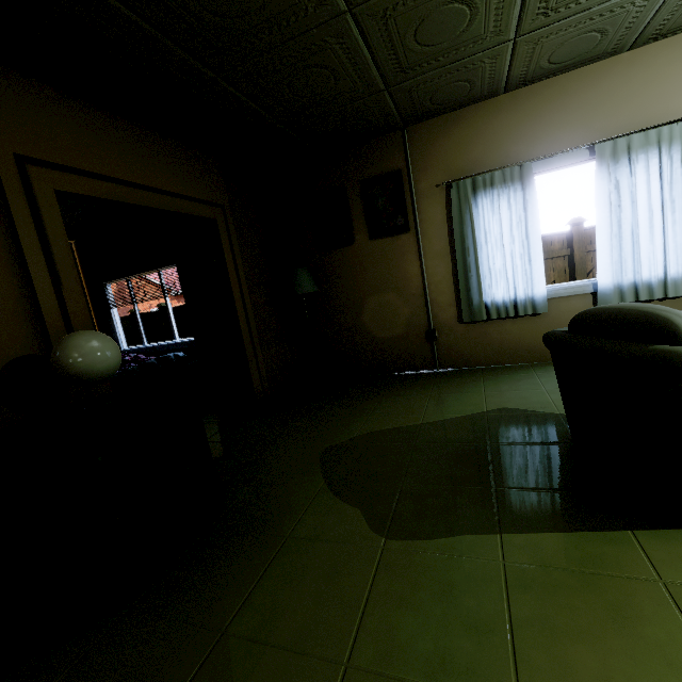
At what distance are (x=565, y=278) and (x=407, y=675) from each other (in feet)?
28.0

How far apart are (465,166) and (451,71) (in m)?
0.98

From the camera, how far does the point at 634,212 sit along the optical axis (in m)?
3.21

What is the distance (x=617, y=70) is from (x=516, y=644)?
443 centimetres

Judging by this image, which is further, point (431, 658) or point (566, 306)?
point (566, 306)

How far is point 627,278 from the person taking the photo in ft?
10.9

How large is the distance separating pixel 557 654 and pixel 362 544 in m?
0.80

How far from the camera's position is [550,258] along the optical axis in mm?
7664

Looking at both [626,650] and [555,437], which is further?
[555,437]

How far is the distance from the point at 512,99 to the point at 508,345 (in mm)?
2521

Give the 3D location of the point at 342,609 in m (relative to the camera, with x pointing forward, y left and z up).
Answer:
(1.29, -0.01, -1.02)

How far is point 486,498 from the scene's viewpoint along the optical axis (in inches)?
69.4

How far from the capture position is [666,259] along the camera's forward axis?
126 inches

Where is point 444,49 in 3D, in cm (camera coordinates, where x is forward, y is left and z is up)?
(257, -78, 220)

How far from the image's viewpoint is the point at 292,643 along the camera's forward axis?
1.20 meters

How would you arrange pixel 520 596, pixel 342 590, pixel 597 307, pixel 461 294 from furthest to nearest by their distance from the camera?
pixel 461 294
pixel 597 307
pixel 342 590
pixel 520 596

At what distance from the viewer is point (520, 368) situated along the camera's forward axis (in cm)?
372

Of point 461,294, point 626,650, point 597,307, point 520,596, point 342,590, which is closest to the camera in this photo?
point 626,650

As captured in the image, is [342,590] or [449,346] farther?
[449,346]

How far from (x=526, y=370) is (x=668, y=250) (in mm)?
1641

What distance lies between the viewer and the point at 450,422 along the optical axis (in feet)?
8.89

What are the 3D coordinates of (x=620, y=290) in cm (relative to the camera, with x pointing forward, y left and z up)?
(338, -277, 50)

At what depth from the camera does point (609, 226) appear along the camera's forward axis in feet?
10.8
